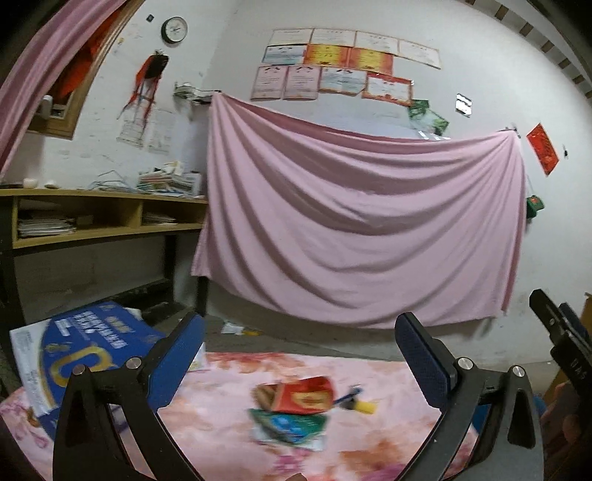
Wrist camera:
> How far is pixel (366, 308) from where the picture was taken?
1.025 m.
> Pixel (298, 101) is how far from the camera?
Around 1.062 m.
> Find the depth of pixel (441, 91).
Close to 0.878 m.
